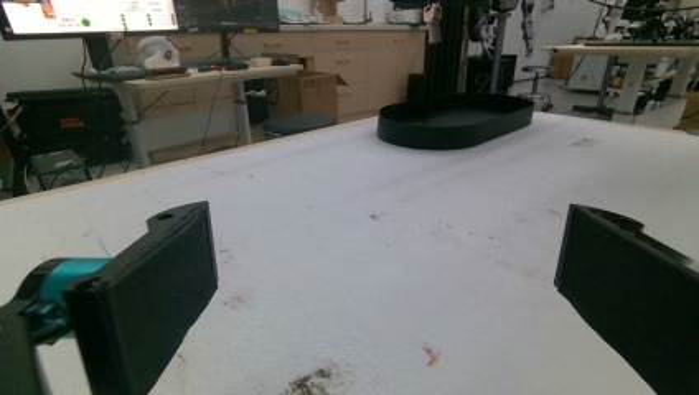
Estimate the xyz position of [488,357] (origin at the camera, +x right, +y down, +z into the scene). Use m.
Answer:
(0.064, 0.074, 0.164)

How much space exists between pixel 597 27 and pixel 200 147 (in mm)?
3742

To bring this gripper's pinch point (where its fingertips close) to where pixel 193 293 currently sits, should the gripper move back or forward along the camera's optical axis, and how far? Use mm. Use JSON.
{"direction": "back", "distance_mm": 35}

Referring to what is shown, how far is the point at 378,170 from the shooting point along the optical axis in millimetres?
390

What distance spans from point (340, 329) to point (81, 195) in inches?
12.11

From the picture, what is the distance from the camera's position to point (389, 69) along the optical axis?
3.15m

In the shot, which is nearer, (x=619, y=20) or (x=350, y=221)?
(x=350, y=221)

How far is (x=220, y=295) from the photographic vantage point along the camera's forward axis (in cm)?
20.5

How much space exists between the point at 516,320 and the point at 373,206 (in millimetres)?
151

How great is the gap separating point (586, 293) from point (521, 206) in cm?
24.4

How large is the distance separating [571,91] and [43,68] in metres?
4.24

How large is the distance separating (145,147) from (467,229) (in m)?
1.85

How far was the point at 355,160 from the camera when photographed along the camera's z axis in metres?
0.42

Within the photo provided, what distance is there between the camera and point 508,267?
22.8cm

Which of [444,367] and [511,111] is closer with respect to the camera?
[444,367]

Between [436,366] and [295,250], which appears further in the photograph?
[295,250]

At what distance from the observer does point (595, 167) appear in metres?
0.40

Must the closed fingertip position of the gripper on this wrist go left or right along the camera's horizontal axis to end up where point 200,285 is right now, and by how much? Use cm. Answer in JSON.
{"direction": "left", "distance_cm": 4.3}

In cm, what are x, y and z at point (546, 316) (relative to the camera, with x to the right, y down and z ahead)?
(10.4, 6.3, 18.7)

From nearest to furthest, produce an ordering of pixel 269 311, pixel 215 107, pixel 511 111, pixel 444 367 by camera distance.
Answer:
1. pixel 444 367
2. pixel 269 311
3. pixel 511 111
4. pixel 215 107

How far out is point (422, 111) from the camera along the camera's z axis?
2.003 ft

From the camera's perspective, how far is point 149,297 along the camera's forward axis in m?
0.06

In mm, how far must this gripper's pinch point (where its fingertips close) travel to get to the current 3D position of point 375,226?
166

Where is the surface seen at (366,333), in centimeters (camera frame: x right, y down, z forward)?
(0.9, 6.8, 17.9)

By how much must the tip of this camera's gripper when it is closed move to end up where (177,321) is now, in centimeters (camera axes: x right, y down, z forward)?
(-4.4, 1.8, -4.2)

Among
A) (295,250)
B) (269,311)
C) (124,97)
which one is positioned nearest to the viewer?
(269,311)

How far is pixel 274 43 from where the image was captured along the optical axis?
2.35 meters
